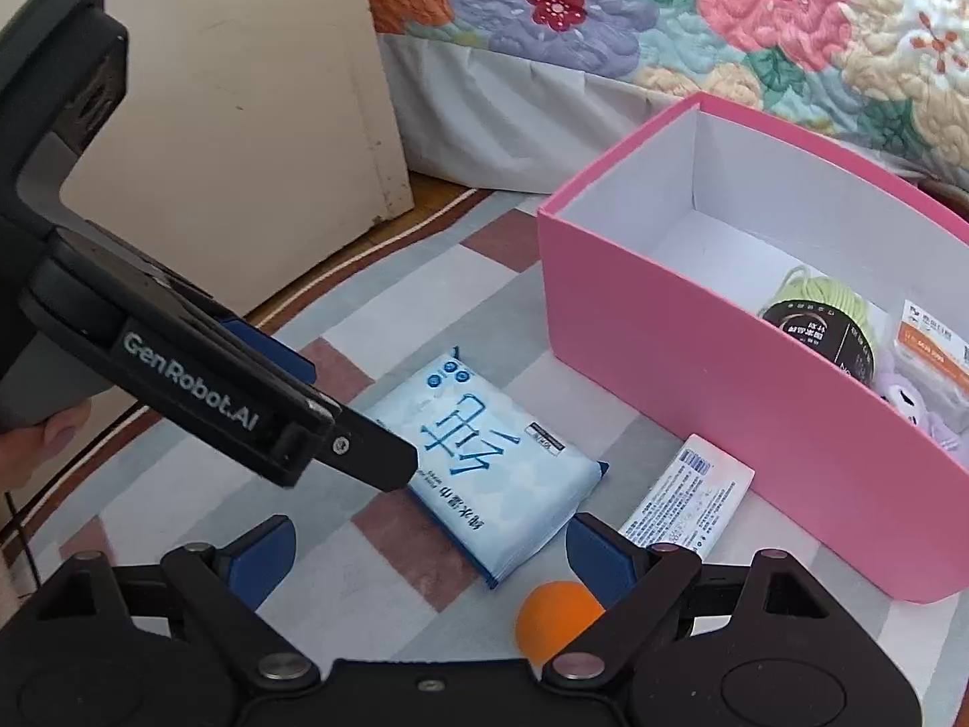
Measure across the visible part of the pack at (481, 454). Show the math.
Actual size ≈ 7.2 cm
Opposite edges: (422, 504), (530, 414)
Size in the image = √((530 − 422)² + (504 − 414)²) = 141 px
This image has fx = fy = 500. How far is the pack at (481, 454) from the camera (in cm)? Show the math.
Distance from the camera = focal length × actual size ÷ size in the image = 500 × 7.2 ÷ 141 = 25.5 cm
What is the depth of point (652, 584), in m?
0.075
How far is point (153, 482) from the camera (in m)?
0.293
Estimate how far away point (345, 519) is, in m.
0.259
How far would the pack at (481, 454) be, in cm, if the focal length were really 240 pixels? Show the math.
Distance from the camera = focal length × actual size ÷ size in the image = 240 × 7.2 ÷ 141 = 12.3 cm
